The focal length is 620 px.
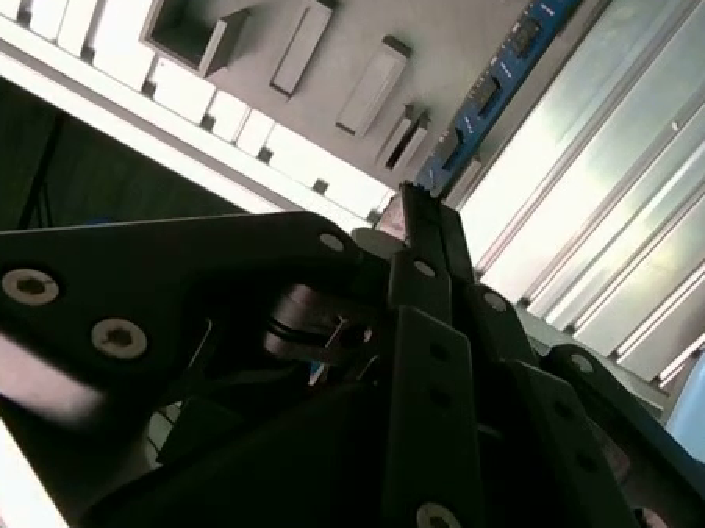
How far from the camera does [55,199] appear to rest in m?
1.369

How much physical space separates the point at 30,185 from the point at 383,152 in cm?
124.6

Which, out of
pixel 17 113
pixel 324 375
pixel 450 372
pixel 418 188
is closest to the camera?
pixel 450 372

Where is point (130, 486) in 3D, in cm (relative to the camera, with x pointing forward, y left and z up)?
(6.6, 2.3, -2.4)

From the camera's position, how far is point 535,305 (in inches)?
16.43

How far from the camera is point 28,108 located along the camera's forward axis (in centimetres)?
127.6

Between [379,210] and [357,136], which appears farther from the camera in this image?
[379,210]

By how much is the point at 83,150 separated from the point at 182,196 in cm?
21.9

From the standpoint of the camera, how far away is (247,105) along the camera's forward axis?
37.0 cm

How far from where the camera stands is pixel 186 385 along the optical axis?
9.6cm

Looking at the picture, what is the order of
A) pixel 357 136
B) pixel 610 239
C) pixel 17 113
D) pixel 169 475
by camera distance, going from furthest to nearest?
pixel 17 113
pixel 610 239
pixel 357 136
pixel 169 475

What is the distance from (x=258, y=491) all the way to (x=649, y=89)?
1.145 ft

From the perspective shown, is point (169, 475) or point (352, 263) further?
point (352, 263)

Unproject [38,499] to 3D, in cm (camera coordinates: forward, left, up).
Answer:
(6.9, 3.5, -2.6)

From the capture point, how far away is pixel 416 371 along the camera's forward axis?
3.52 inches

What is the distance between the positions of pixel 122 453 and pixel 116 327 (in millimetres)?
15

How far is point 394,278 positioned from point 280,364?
2.6cm

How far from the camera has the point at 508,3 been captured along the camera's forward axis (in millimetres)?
325

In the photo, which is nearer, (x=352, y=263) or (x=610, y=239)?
(x=352, y=263)

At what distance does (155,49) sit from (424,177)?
209 millimetres

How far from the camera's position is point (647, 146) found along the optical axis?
14.05 inches

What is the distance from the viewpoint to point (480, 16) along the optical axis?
1.084 ft

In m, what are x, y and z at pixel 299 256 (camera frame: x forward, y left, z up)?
(0.107, 0.009, 0.001)
